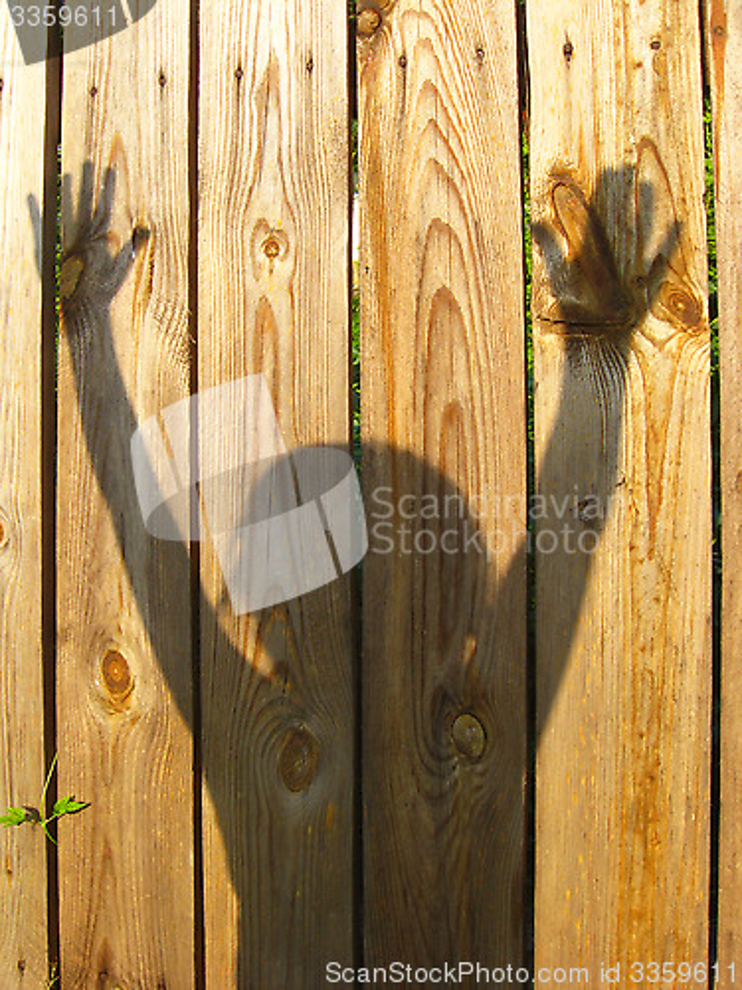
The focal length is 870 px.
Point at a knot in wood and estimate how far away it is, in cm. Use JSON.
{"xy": [297, 759], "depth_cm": 66.8}
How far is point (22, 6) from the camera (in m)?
0.712
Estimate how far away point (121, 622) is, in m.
0.690
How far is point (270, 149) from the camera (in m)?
0.680
